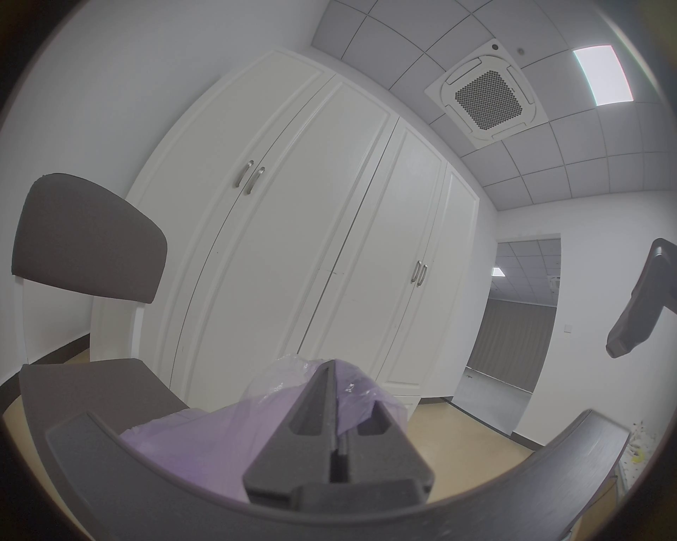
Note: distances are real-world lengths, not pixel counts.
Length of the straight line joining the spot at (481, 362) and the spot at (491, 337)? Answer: I'd say 0.89 meters.
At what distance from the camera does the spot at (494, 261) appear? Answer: That's 2.12 meters.
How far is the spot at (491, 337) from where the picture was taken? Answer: Approximately 4.77 meters.
